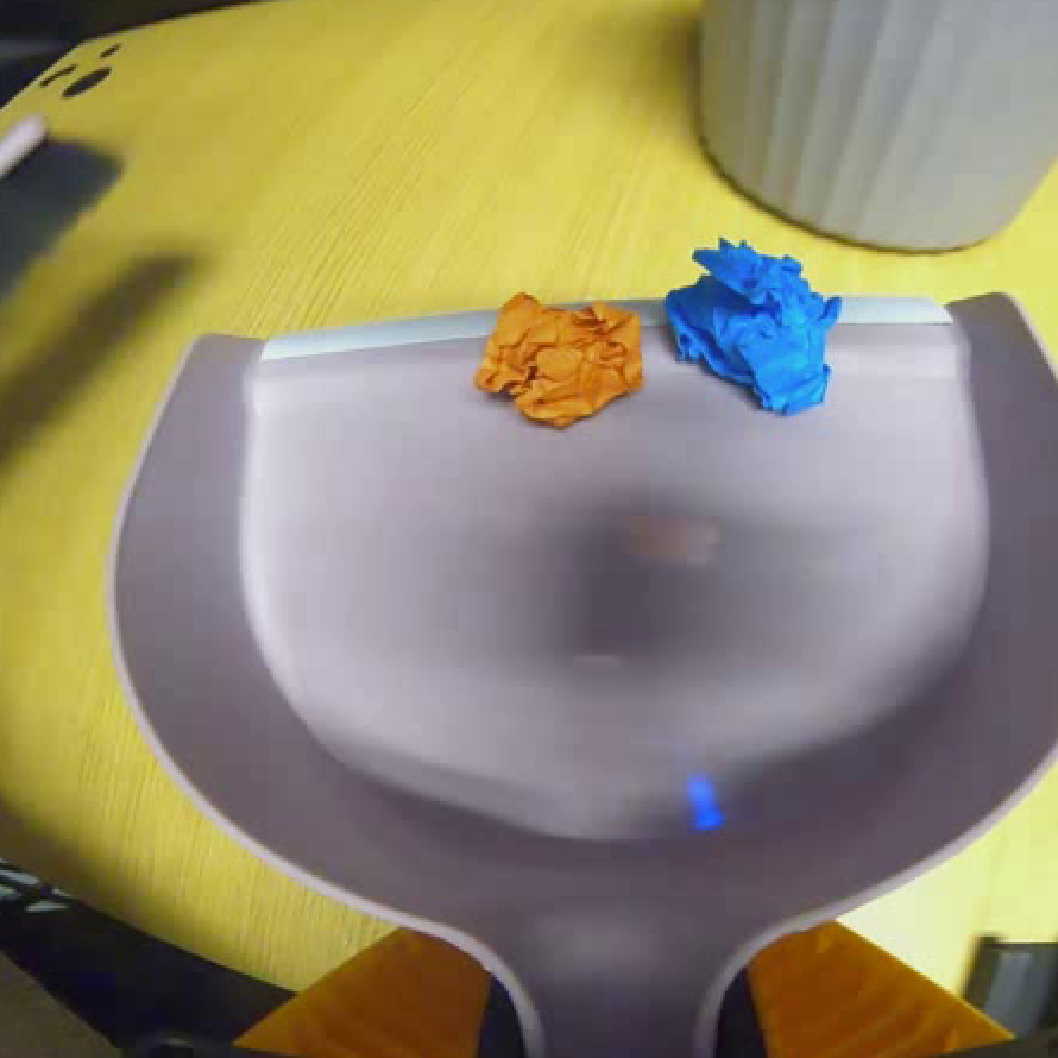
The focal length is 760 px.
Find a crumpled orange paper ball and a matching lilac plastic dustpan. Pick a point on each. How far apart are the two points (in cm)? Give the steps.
Crumpled orange paper ball: at (562, 357), depth ≈ 17.5 cm
Matching lilac plastic dustpan: at (612, 631), depth ≈ 17.1 cm
Difference across the image ≈ 7.4 cm
Depth difference = 17.5 - 17.1 = 0.4 cm
Straight-line distance = sqrt(difference across the image^2 + depth difference^2) = sqrt(7.4^2 + 0.4^2) = 7.4 cm
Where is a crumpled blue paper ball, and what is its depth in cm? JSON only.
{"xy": [757, 322], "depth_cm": 16.6}
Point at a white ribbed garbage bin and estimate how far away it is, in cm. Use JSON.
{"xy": [909, 36], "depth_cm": 16.4}
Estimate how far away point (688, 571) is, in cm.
17.2
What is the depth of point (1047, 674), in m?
0.13
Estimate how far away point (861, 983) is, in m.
0.09
